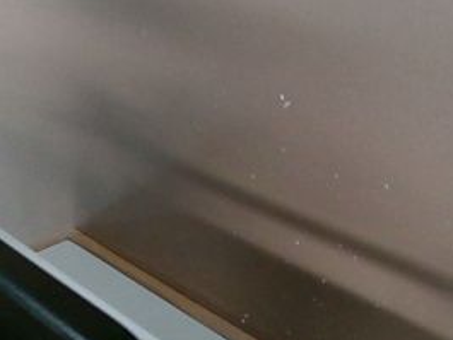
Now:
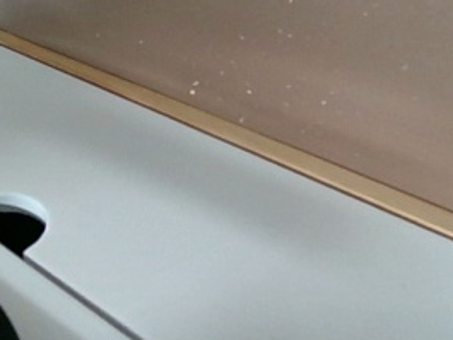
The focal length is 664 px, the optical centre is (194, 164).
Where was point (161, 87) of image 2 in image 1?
[220, 309]
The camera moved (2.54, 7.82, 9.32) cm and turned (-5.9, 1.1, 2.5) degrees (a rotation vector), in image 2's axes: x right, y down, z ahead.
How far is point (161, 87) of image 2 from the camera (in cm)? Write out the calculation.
Match in image 1: (220, 309)
Lens distortion: small
With the camera's turn undone = (220, 309) rotated by (5.9, -1.1, -2.5) degrees = (212, 238)
Shift in y = 238 - 87 = 151 px
Pixels from centre = 238 - 164 = 74 px
Depth = (focal length * move down - pixels from centre * move ahead) / shift = (664 * 7.82 - 74 * 9.32) / 151 = (5192.48 - 689.68) / 151 = 4502.8 / 151 = 29.8 cm
